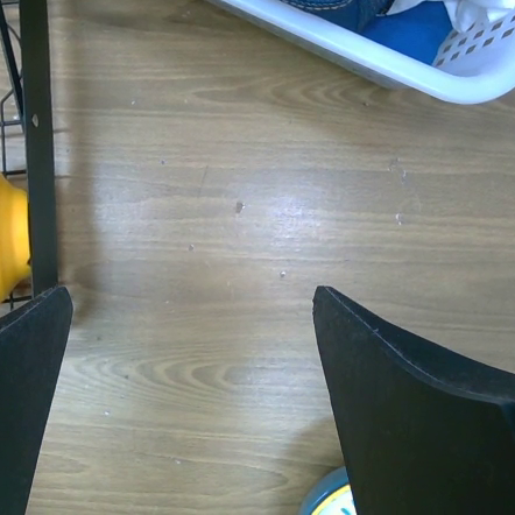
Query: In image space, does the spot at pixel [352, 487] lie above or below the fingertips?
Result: Below
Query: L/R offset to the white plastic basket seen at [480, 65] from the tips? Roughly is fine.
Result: 16 centimetres to the right
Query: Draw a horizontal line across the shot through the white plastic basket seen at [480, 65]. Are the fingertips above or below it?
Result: Below
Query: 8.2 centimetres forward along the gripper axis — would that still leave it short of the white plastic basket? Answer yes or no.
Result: Yes
